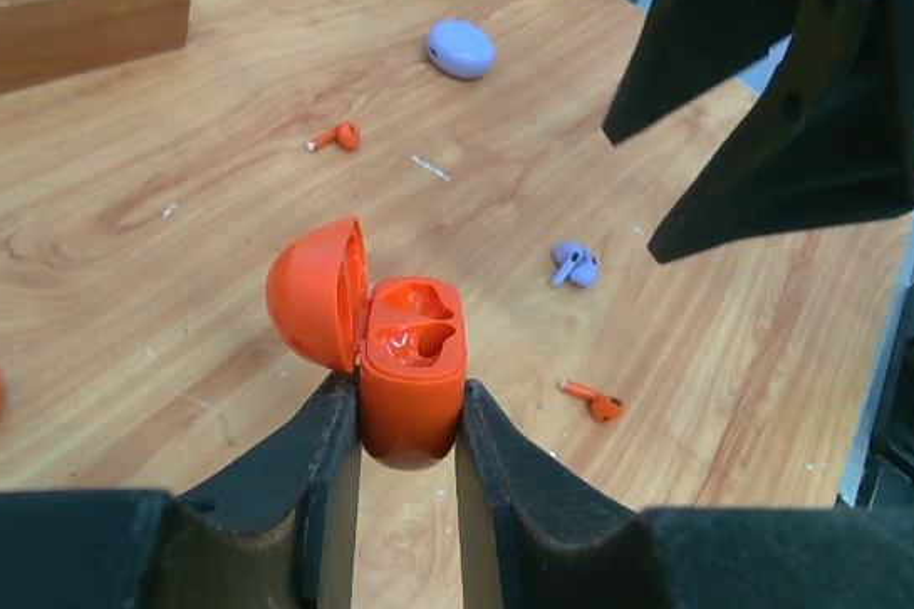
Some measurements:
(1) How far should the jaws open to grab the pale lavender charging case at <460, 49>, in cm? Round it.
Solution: 5 cm
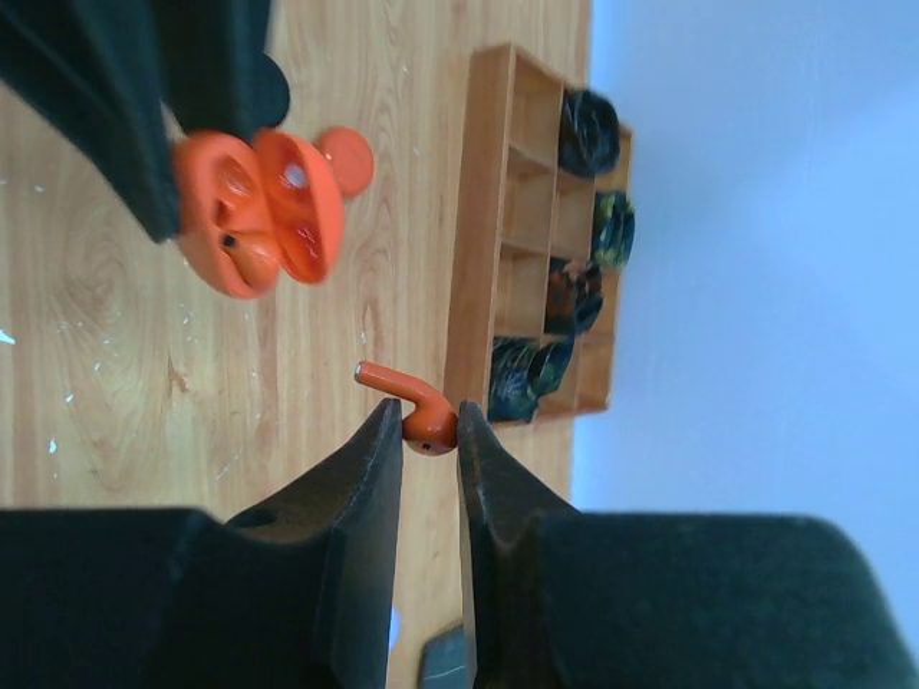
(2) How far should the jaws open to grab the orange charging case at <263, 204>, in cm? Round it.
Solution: 5 cm
